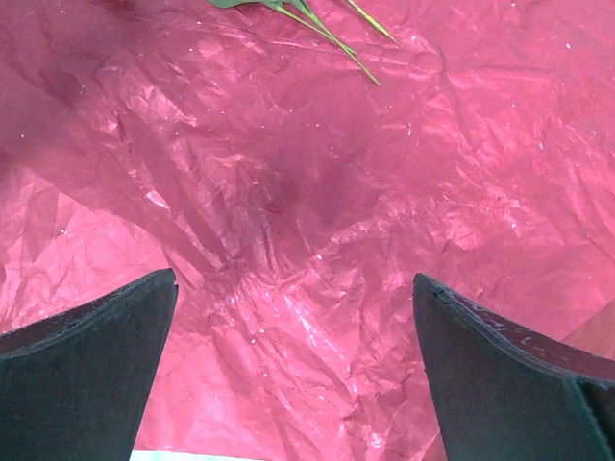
Q1. Check: the point at column 140, row 252 nearer than 10 cm to camera? Return a boolean.
A1. false

Q2. Does the point at column 143, row 170 fall at a range of less than 45 cm from the camera? Return a boolean.
A2. true

Q3. From the camera, how far is the point at column 434, row 267?
A3. 28.0 cm

Q4. Where along the depth axis is the point at column 108, row 369, counting from the camera?
A4. 10.1 cm

Q5. Find the real distance, not the image one, between the point at column 108, row 369 and the point at column 143, row 170.
A5. 18.5 cm

Q6. What's the depth to the point at column 398, row 192?
A6. 28.0 cm

Q7. Need depth of the point at column 23, row 29 from the camera.
A7. 25.3 cm

